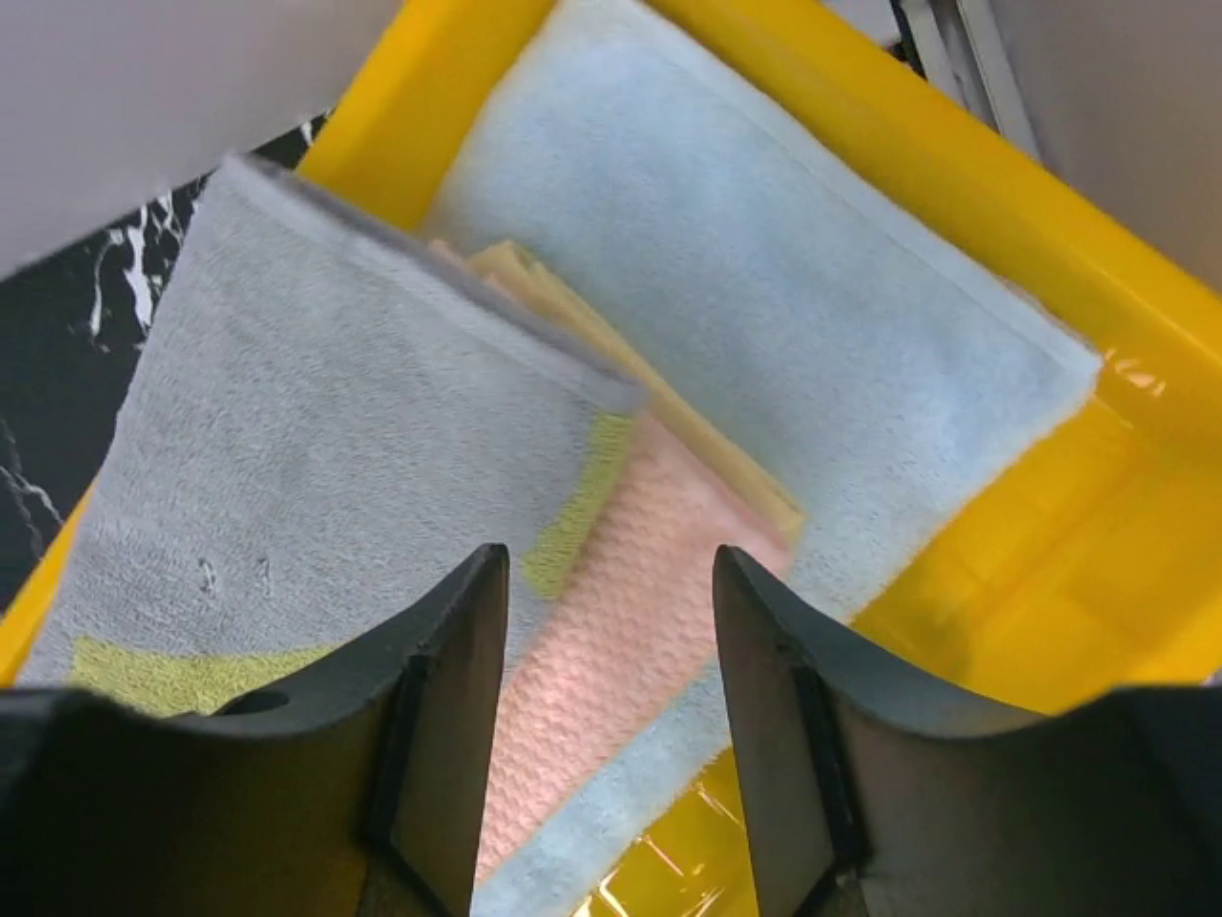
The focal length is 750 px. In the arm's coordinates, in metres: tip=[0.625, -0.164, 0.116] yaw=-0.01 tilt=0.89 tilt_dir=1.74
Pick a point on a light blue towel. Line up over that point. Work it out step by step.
Light blue towel: at (802, 325)
Where the gripper would land: (643, 545)
Gap right in the picture ≈ 0.039 m
Gap up in the picture ≈ 0.058 m
Picture right, in the arm's axes = (cos(yaw), sin(yaw)) = (cos(-0.01), sin(-0.01)) = (1.000, -0.010)
Picture up, in the arm's axes = (-sin(yaw), cos(yaw)) = (0.010, 1.000)
Move = gap right · picture right + gap up · picture up = 0.039 · (1.000, -0.010) + 0.058 · (0.010, 1.000) = (0.040, 0.058) m
Goal = tip + move = (0.625, -0.164) + (0.040, 0.058) = (0.665, -0.106) m
Length of the move = √(0.040² + 0.058²) = 0.070 m
Lined up to begin with (within 0.02 m)? 0.070 ≥ 0.02, so no
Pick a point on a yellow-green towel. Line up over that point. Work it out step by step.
Yellow-green towel: at (163, 669)
Where the gripper would land: (643, 545)
Gap right in the picture ≈ -0.138 m
Gap up in the picture ≈ -0.036 m
Picture right, in the arm's axes = (cos(yaw), sin(yaw)) = (cos(-0.01), sin(-0.01)) = (1.000, -0.010)
Picture up, in the arm's axes = (-sin(yaw), cos(yaw)) = (0.010, 1.000)
Move = gap right · picture right + gap up · picture up = -0.138 · (1.000, -0.010) + (-0.036) · (0.010, 1.000) = (-0.138, -0.035) m
Goal = tip + move = (0.625, -0.164) + (-0.138, -0.035) = (0.487, -0.199) m
Length of the move = √((-0.138)² + (-0.035)²) = 0.142 m
Lined up to begin with (within 0.02 m)? 0.142 ≥ 0.02, so no
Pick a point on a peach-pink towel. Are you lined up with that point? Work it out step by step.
Peach-pink towel: at (611, 650)
Where the gripper would land: (643, 545)
Gap right in the picture ≈ -0.009 m
Gap up in the picture ≈ -0.026 m
Picture right, in the arm's axes = (cos(yaw), sin(yaw)) = (cos(-0.01), sin(-0.01)) = (1.000, -0.010)
Picture up, in the arm's axes = (-sin(yaw), cos(yaw)) = (0.010, 1.000)
Move = gap right · picture right + gap up · picture up = -0.009 · (1.000, -0.010) + (-0.026) · (0.010, 1.000) = (-0.009, -0.026) m
Goal = tip + move = (0.625, -0.164) + (-0.009, -0.026) = (0.616, -0.190) m
Length of the move = √((-0.009)² + (-0.026)²) = 0.028 m
Lined up (within 0.02 m)? 0.028 ≥ 0.02, so no
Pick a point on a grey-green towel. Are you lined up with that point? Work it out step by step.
Grey-green towel: at (325, 459)
Where the gripper would land: (643, 545)
Gap right in the picture ≈ -0.084 m
Gap up in the picture ≈ 0.022 m
Picture right, in the arm's axes = (cos(yaw), sin(yaw)) = (cos(-0.01), sin(-0.01)) = (1.000, -0.010)
Picture up, in the arm's axes = (-sin(yaw), cos(yaw)) = (0.010, 1.000)
Move = gap right · picture right + gap up · picture up = -0.084 · (1.000, -0.010) + 0.022 · (0.010, 1.000) = (-0.084, 0.023) m
Goal = tip + move = (0.625, -0.164) + (-0.084, 0.023) = (0.541, -0.141) m
Length of the move = √((-0.084)² + 0.023²) = 0.087 m
Lined up (within 0.02 m)? 0.087 ≥ 0.02, so no
